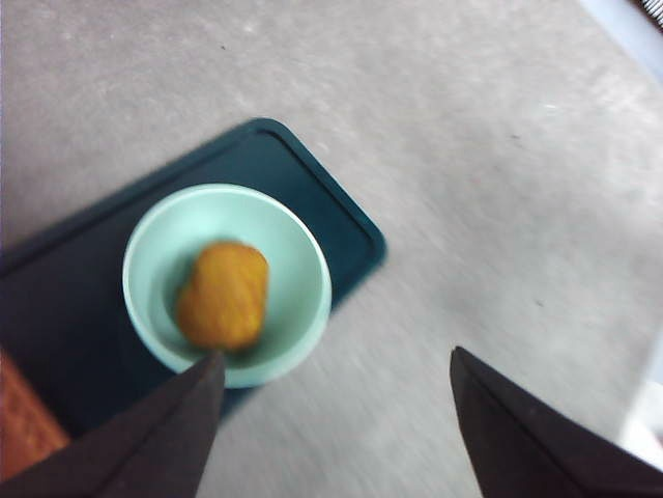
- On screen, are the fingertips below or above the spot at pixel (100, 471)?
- Above
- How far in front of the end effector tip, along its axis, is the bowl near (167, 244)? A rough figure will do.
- Around 184 mm
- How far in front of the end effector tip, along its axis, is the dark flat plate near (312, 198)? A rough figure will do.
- Around 281 mm
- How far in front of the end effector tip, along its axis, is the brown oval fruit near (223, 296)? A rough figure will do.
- Around 156 mm
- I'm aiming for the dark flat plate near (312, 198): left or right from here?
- Left
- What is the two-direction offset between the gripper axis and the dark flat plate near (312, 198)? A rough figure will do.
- Left 24 mm and down 27 mm
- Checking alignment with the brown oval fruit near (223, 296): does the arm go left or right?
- Left
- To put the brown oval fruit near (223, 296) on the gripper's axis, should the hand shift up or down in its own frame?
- Down
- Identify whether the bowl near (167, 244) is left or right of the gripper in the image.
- Left
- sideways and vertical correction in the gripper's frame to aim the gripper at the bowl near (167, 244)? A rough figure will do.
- Left 113 mm and down 34 mm
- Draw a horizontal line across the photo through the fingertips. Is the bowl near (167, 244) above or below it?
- Above
